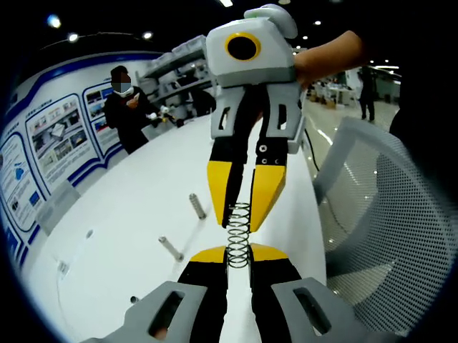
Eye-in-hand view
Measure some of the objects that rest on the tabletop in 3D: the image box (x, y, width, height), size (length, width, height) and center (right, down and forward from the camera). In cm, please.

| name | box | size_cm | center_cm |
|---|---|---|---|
| silver metal cylinder | [158, 237, 26, 25] | [1.6, 0.7, 5.7] | [-8.7, 12.1, 19.9] |

